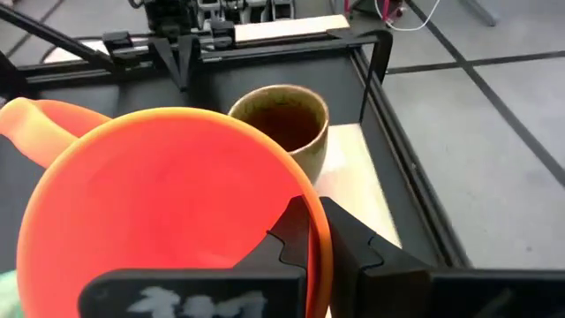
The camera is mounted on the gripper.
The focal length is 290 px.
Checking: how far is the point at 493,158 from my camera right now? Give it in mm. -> Around 1450 millimetres.
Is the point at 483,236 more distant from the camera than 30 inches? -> Yes.
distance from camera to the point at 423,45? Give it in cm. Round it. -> Around 209 centimetres.
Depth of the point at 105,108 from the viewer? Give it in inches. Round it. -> Around 22 inches.
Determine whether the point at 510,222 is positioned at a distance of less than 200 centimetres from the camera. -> Yes.
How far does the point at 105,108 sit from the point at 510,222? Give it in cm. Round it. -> Around 156 centimetres.
